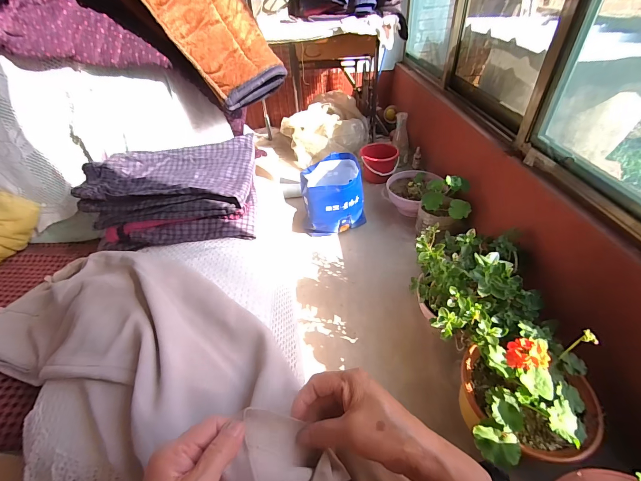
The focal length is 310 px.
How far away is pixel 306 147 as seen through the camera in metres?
2.070

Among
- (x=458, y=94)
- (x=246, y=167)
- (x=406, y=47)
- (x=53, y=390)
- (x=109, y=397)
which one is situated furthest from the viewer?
(x=406, y=47)

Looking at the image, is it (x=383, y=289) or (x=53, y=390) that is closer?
(x=53, y=390)

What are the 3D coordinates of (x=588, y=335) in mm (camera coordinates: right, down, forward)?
(567, 202, 651)

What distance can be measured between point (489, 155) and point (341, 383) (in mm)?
1281

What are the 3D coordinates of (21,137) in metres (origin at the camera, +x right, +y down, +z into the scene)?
(-0.677, -0.233, 0.695)

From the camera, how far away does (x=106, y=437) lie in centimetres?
33.1

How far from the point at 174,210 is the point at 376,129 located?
1948mm

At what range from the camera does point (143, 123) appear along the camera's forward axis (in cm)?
69.6

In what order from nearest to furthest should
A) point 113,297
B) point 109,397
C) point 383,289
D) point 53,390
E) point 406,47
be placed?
point 109,397 → point 53,390 → point 113,297 → point 383,289 → point 406,47

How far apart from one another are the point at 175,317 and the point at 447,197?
4.005 feet

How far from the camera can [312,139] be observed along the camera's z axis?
205.4 cm

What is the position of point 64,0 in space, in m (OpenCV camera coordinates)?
(-0.509, -0.477, 0.611)

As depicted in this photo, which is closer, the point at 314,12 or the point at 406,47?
the point at 314,12

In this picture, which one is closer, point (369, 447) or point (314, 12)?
point (369, 447)

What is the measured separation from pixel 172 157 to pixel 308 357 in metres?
0.717

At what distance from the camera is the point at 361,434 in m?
0.259

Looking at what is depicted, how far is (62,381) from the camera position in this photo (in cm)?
39.2

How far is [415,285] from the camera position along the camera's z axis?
3.281ft

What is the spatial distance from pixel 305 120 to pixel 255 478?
2.109 m

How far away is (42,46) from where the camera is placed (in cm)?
59.2

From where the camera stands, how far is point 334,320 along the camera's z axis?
3.638 ft

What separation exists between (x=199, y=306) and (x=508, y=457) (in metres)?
0.667
